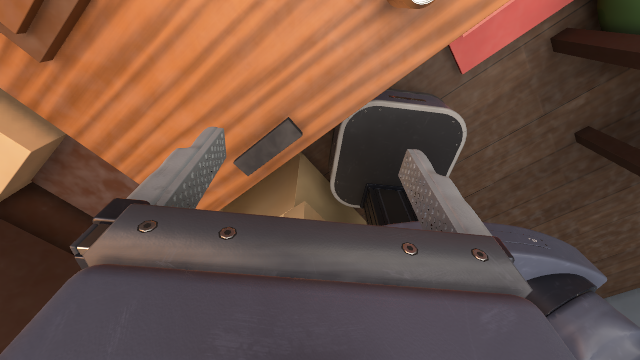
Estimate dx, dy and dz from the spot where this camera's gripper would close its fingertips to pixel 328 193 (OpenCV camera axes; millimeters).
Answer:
(44, 83, 1117)

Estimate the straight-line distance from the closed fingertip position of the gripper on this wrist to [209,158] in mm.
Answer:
62

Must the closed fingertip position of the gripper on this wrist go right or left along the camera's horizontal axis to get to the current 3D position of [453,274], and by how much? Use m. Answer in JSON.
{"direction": "right", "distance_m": 0.037}

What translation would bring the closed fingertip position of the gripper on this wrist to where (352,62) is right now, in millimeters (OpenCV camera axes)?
(67, -218, 359)

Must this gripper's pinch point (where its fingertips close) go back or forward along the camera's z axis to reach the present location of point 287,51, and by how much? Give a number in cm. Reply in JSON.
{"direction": "forward", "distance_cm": 34.7}

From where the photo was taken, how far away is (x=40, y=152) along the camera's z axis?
599 millimetres

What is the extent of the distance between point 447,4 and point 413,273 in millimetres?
563

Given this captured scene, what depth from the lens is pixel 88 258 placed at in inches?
2.36

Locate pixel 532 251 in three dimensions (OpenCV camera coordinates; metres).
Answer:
(0.371, 0.125, 0.455)

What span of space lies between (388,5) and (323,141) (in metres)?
0.795

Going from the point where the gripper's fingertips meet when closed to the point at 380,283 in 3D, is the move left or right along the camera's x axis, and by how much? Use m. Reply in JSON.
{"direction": "right", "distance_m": 0.018}

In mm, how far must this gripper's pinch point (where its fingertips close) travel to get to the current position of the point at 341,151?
840

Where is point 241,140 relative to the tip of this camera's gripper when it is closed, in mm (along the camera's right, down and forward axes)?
(-183, -76, 454)

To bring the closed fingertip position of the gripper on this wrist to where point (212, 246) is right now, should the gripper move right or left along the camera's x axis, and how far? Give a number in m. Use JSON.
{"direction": "left", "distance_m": 0.025}

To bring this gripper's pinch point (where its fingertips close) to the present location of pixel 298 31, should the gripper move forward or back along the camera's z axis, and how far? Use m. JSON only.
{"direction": "forward", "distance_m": 0.328}

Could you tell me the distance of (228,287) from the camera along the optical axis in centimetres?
5.6

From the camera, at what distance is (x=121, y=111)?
57.6 centimetres

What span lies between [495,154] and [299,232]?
1.503 m

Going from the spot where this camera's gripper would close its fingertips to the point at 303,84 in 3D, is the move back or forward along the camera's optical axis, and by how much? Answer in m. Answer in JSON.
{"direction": "forward", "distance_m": 0.382}

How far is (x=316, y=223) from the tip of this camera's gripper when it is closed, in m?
0.091
